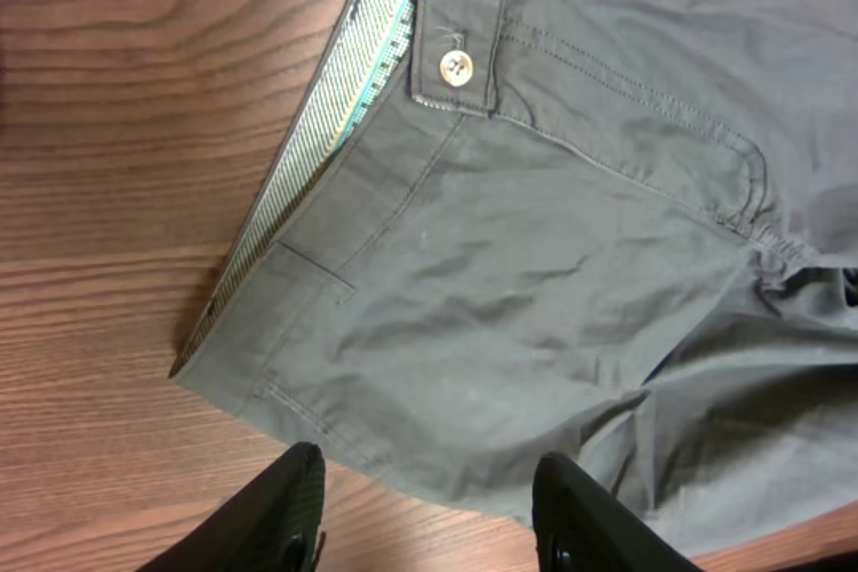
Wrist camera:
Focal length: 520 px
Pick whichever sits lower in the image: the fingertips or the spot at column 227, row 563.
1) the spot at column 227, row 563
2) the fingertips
1

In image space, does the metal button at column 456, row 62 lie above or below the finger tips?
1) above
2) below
1

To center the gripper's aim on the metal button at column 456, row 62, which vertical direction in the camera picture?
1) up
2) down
1

